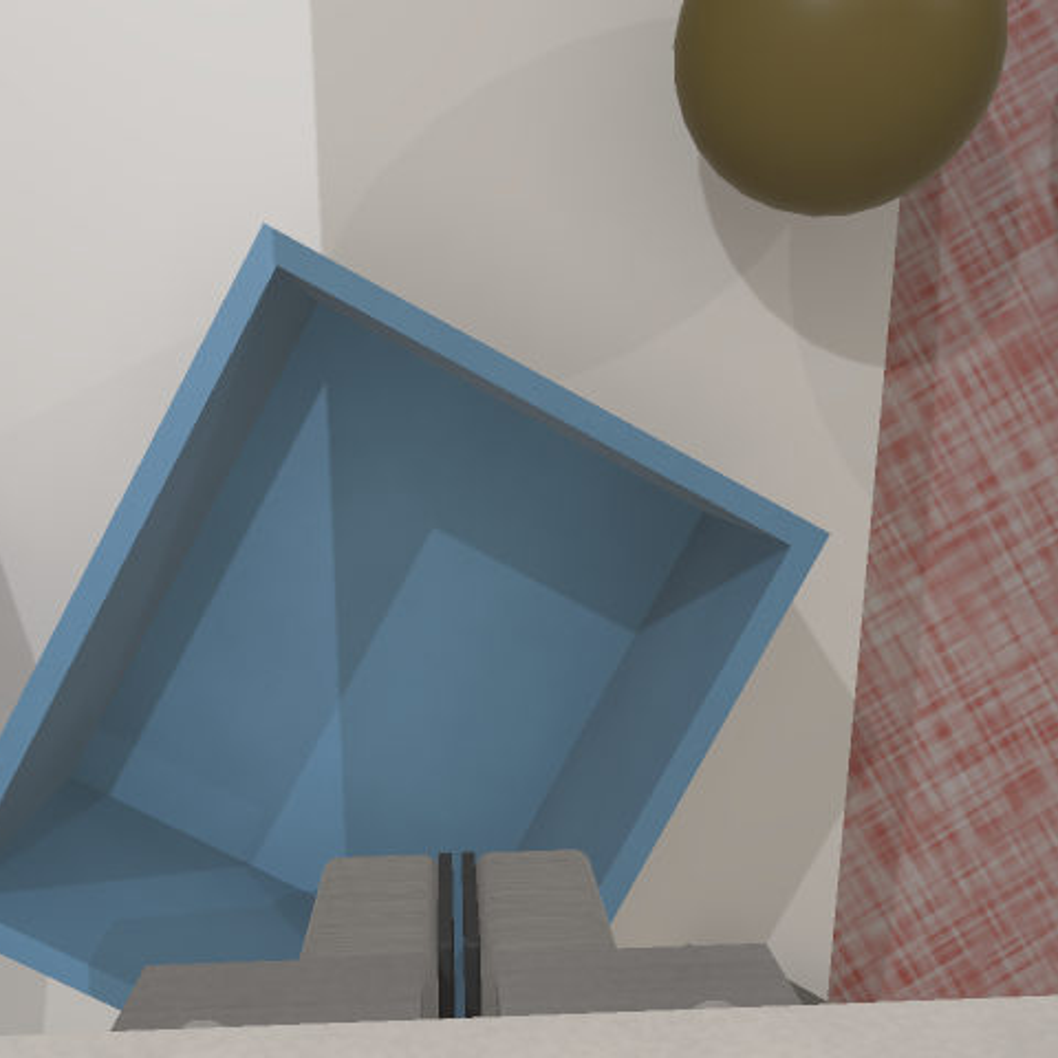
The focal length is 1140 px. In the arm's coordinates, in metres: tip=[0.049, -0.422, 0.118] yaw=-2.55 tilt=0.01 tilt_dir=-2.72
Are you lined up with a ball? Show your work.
Ball: pixel (836, 93)
Spot straight below the gripper: (446, 631)
Error right in the image ≈ 0.075 m
Error up in the image ≈ 0.111 m
Image right, in the arm's axes = (cos(yaw), sin(yaw)) = (cos(-2.55), sin(-2.55)) = (-0.830, -0.558)
Image up, in the arm's axes = (-sin(yaw), cos(yaw)) = (0.558, -0.830)
Move = error right × image right + error up × image up = 0.075 × (-0.830, -0.558) + 0.111 × (0.558, -0.830) = (0.000, -0.134) m
Goal = tip + move = (0.049, -0.422) + (0.000, -0.134) = (0.049, -0.556) m
Length of the move = √(0.000² + (-0.134)²) = 0.134 m
Lined up (within 0.02 m)? 0.134 ≥ 0.02, so no
